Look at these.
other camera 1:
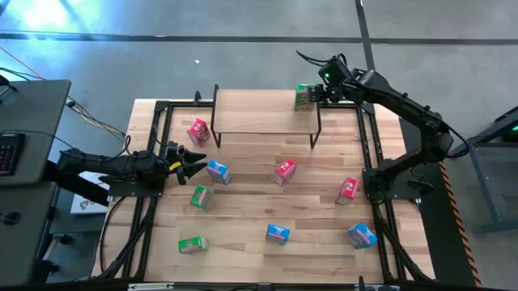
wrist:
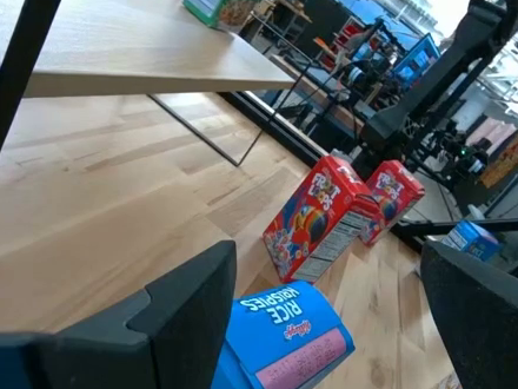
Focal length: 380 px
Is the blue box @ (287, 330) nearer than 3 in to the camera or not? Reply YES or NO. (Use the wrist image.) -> NO
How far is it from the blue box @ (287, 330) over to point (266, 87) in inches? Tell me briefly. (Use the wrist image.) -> 12.0 in or so.
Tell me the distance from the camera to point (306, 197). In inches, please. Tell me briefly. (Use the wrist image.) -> Around 15.7 in.
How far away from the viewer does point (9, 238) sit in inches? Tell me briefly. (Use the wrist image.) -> 10.5 in, roughly.
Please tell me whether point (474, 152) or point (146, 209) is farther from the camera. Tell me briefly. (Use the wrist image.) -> Point (474, 152), by depth.
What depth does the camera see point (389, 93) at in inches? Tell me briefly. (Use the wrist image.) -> 79.7 in from the camera.
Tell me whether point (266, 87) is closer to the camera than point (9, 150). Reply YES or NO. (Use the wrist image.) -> NO
